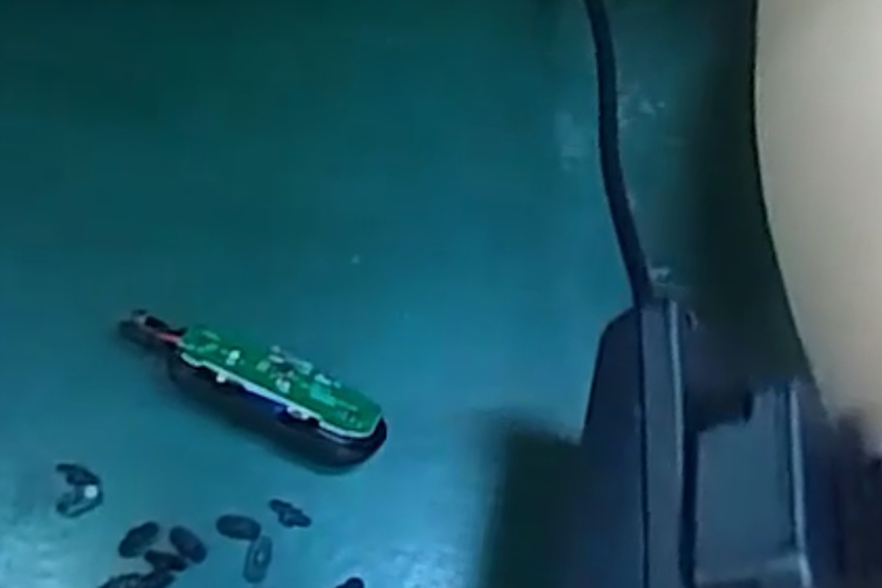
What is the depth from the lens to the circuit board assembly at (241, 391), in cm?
24.7
